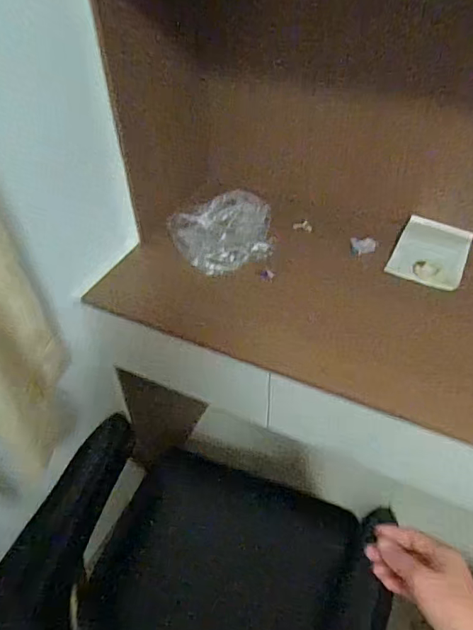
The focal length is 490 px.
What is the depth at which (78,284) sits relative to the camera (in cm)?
92.4

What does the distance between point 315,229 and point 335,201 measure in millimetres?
122

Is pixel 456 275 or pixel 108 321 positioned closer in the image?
pixel 456 275

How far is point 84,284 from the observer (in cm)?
93.7

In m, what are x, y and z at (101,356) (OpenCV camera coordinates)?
(-0.277, 0.085, 1.000)

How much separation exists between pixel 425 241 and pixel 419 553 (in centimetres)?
67.7

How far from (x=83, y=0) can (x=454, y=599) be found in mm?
910

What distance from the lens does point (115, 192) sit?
93.9 cm

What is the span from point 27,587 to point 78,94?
2.521 ft

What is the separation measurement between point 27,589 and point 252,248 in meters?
0.657

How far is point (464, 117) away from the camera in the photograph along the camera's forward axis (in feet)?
3.122

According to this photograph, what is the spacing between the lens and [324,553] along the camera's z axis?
910 millimetres

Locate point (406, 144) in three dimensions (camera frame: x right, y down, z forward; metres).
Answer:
(0.358, -0.361, 1.028)

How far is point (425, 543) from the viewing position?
0.457 meters

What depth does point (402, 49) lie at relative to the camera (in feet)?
3.118

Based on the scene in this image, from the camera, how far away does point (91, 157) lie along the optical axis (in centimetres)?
87.8

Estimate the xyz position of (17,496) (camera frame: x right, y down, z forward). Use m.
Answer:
(-0.363, 0.301, 0.807)

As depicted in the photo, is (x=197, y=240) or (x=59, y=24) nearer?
(x=59, y=24)

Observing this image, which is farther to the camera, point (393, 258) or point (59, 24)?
point (393, 258)

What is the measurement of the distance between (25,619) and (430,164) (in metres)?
1.073

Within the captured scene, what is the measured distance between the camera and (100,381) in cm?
101.0
